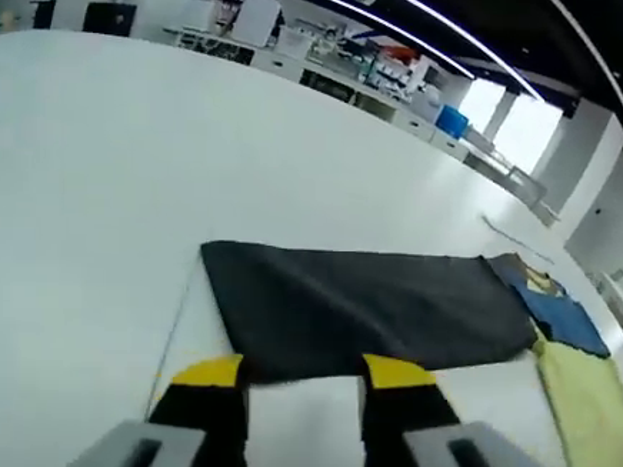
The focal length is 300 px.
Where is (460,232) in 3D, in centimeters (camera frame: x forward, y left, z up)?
(39.8, -21.6, 0.2)

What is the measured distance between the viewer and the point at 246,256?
0.599ft

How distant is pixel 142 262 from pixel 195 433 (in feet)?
0.370

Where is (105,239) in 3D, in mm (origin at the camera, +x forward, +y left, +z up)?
(144, 118, -3)

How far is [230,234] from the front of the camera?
0.195 m

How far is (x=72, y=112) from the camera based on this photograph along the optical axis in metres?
0.235

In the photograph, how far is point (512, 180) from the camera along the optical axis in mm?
2469

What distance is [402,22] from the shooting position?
17.091 feet

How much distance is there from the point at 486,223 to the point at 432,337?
16.31 inches

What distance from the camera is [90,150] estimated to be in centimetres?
19.9

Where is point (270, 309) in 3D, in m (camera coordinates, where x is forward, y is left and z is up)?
(0.159, 0.022, -0.041)

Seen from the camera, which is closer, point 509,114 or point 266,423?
point 266,423

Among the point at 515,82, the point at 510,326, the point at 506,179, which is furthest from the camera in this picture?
the point at 515,82

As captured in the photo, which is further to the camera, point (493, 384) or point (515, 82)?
point (515, 82)

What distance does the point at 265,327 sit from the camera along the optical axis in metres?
0.148

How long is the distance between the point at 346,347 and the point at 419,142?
3.057 feet

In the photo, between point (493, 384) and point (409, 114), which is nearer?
point (493, 384)

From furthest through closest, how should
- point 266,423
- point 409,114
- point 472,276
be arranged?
point 409,114
point 472,276
point 266,423

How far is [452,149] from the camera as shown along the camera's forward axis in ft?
7.794

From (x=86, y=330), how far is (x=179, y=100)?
36.6 centimetres

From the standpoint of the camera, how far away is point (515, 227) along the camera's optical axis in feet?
2.045

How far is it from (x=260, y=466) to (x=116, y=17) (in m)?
2.412

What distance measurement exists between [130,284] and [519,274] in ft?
1.538
